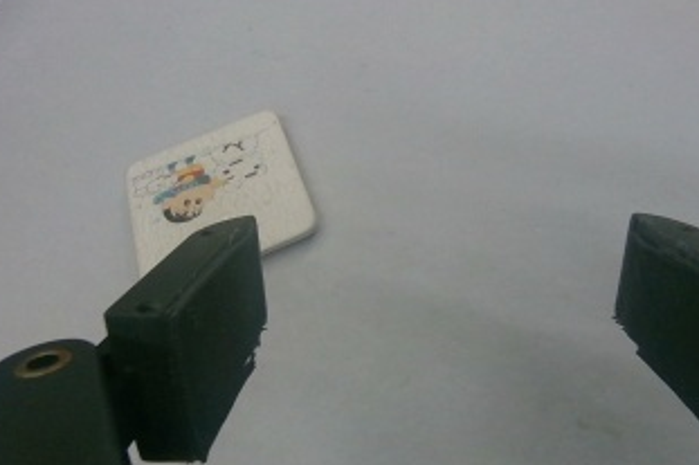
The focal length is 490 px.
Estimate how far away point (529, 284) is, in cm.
13.9
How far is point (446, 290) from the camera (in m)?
0.141
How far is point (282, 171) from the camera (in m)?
0.164
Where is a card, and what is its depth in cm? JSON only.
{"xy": [223, 176], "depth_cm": 16.5}
